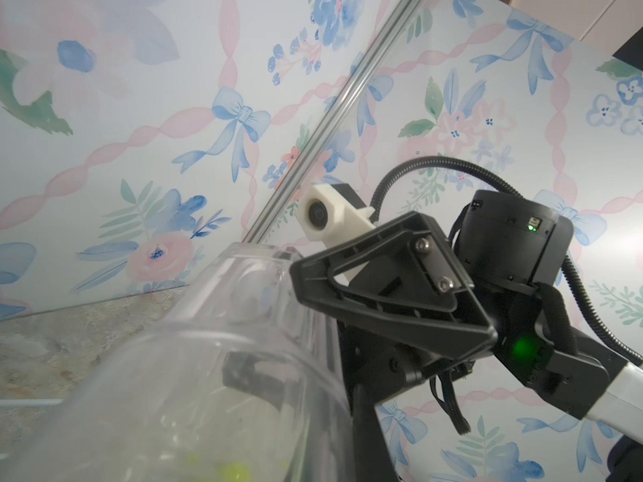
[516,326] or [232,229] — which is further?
[232,229]

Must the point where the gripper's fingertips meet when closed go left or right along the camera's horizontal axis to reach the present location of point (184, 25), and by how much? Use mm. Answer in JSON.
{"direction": "left", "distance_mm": 173}

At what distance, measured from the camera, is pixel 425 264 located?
4.89 inches

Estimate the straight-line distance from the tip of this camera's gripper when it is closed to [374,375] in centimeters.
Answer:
6.2

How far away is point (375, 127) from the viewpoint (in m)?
0.69

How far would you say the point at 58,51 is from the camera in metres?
0.28

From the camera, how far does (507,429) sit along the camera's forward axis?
1.908ft

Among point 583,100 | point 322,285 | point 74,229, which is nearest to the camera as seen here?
point 322,285

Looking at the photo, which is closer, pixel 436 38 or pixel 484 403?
pixel 484 403

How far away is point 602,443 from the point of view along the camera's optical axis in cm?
52.2

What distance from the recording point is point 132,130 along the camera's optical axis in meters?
0.38

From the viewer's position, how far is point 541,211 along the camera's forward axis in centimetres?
17.7

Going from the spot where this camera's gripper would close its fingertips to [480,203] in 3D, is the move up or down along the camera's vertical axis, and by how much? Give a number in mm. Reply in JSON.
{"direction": "up", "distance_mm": 78}

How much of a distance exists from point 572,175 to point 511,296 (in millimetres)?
570

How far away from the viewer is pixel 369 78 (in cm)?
69.6

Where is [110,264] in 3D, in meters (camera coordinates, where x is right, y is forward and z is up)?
(-0.355, 0.480, -0.039)

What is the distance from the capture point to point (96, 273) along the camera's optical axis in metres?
0.47

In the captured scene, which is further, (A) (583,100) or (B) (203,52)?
(A) (583,100)

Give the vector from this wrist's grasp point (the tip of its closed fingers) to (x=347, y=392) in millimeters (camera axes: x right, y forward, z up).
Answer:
(10, 56, -26)

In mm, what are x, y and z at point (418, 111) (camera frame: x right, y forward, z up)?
(244, 659, 298)

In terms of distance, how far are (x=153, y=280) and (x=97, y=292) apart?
0.344 ft

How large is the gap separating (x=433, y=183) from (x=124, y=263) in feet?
2.16

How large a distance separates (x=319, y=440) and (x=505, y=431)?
0.76 meters

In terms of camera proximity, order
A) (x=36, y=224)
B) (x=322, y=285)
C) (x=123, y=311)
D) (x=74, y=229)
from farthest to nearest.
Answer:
(x=123, y=311) > (x=74, y=229) > (x=36, y=224) > (x=322, y=285)

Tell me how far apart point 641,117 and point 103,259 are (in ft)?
3.40

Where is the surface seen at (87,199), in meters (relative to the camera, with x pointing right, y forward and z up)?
(-0.315, 0.389, 0.052)

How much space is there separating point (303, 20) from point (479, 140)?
444mm
